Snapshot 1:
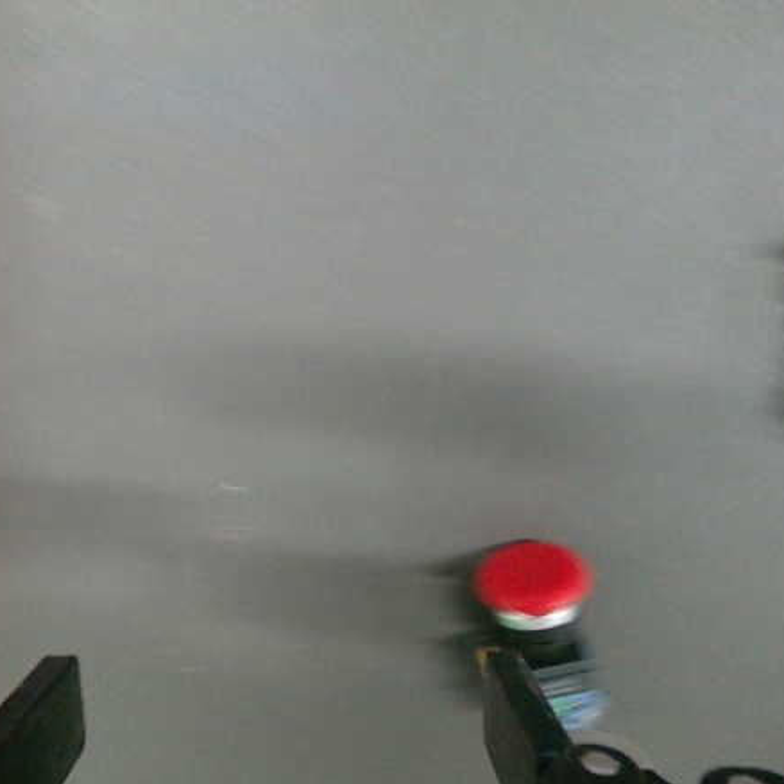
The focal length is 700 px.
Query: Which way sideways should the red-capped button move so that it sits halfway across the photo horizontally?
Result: left
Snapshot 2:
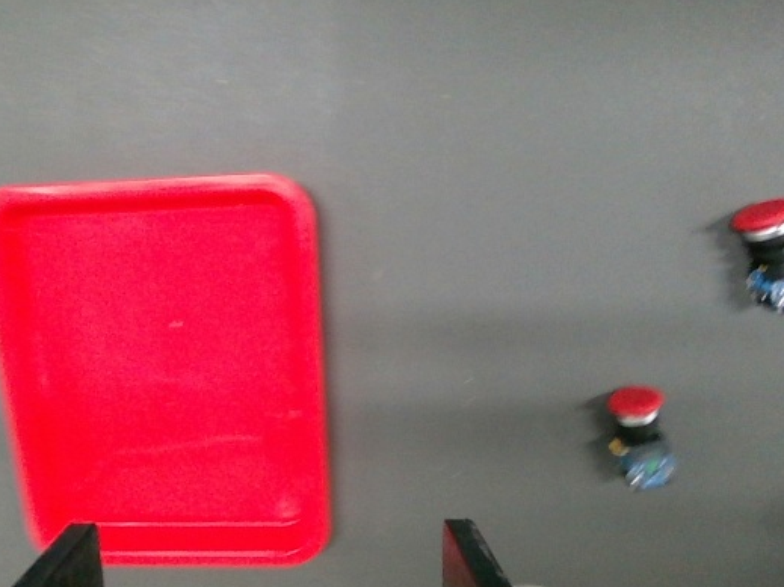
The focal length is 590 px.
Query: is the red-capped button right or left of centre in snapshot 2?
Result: right
